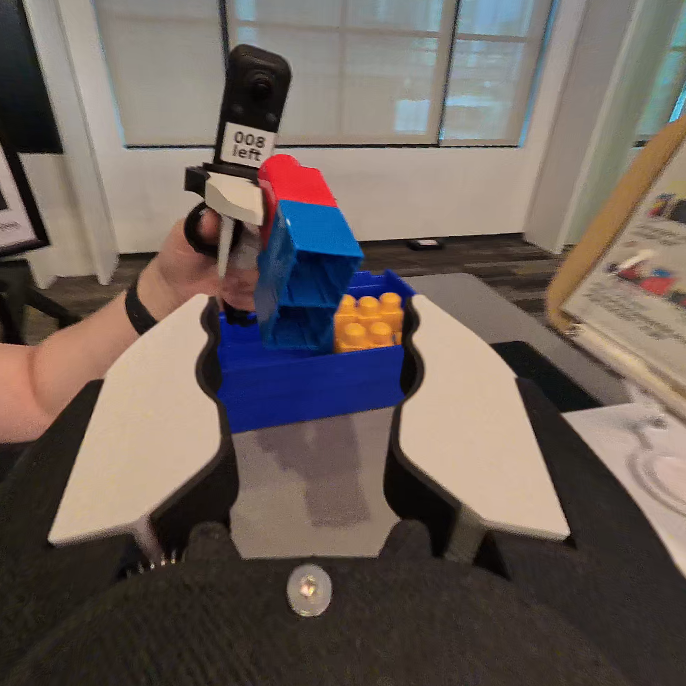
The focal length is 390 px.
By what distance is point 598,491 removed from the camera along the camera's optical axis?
0.07 meters

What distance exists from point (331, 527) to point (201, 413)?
0.33 metres

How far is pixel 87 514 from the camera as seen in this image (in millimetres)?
62

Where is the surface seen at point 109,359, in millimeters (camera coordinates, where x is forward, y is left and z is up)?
(370, 232, -15)

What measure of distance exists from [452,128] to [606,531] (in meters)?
3.44

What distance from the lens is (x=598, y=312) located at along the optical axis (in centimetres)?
40.7

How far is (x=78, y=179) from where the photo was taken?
2060 mm

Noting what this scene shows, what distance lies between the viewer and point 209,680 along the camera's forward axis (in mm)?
44

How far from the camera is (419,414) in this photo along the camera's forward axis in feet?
0.28

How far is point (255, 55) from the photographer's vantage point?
25.2cm

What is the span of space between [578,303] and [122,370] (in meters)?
0.45

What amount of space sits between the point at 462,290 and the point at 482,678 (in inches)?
31.95

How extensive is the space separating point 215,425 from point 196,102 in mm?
2951

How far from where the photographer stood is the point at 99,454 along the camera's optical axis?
0.232 feet

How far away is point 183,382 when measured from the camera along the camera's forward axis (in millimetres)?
88

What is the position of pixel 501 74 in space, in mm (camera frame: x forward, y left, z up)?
(2847, -1153, 1995)

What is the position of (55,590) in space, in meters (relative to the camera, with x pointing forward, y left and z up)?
(0.053, 0.040, -0.034)

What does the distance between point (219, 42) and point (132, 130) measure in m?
0.78
